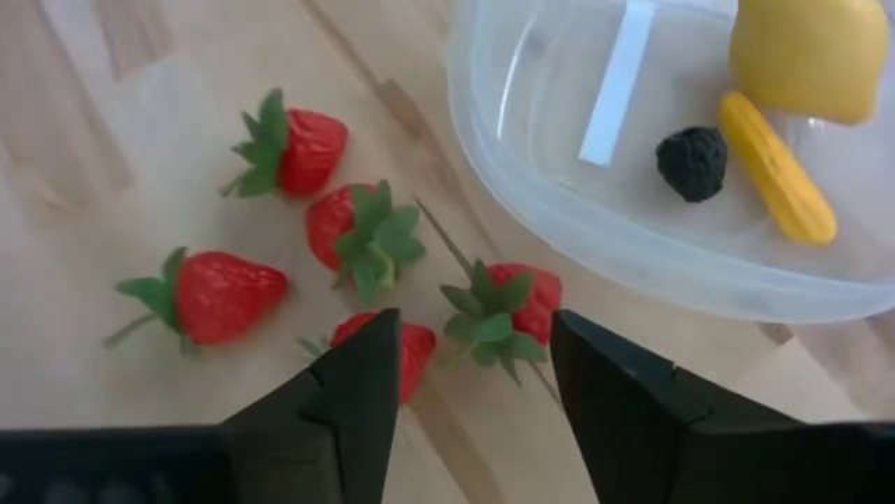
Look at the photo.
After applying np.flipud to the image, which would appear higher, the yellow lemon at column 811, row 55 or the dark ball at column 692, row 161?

The dark ball

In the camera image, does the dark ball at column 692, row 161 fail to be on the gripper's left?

Yes

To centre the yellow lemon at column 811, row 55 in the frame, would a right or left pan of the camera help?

Right

